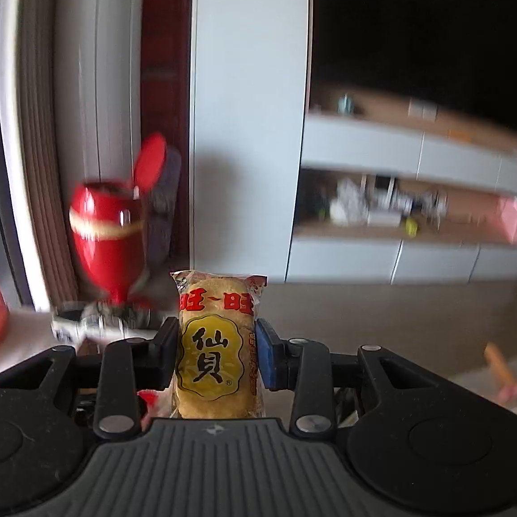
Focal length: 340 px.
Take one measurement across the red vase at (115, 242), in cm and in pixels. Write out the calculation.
True size ≈ 22.2 cm
Edge pixels: (74, 244), (143, 242)
Apparent size = √((143 - 74)² + (244 - 242)²) = 69 px
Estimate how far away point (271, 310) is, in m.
1.395
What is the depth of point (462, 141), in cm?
125.2
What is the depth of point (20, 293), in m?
1.112
